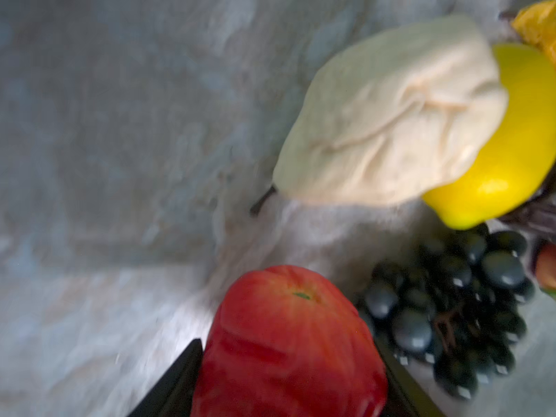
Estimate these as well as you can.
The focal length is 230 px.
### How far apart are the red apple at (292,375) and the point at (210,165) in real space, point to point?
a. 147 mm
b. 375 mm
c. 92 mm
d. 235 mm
c

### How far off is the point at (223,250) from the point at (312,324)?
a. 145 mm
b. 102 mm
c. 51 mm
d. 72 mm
d

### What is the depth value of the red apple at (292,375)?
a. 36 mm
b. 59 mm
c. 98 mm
b

